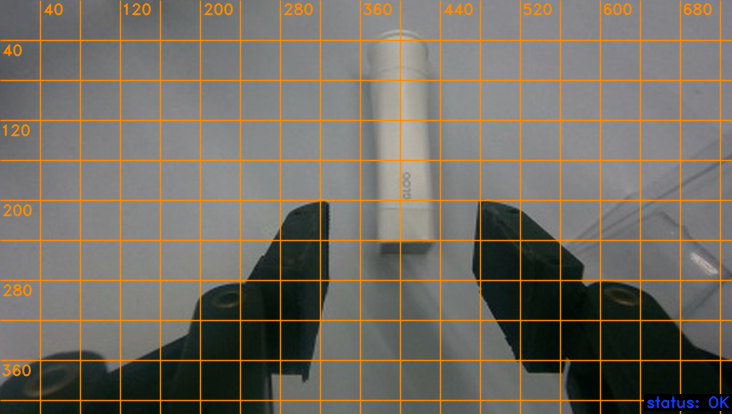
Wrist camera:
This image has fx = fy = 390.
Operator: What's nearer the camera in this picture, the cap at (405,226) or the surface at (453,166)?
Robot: the cap at (405,226)
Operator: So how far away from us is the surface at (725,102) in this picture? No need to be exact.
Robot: 0.17 m
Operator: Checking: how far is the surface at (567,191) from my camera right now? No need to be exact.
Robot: 0.15 m
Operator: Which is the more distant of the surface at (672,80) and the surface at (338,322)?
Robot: the surface at (672,80)
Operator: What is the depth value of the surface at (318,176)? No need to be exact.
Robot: 0.16 m
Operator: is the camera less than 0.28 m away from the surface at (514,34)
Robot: yes
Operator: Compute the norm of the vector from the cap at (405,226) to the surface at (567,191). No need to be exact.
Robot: 0.07 m
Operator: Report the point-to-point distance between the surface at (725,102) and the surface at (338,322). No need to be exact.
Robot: 0.19 m
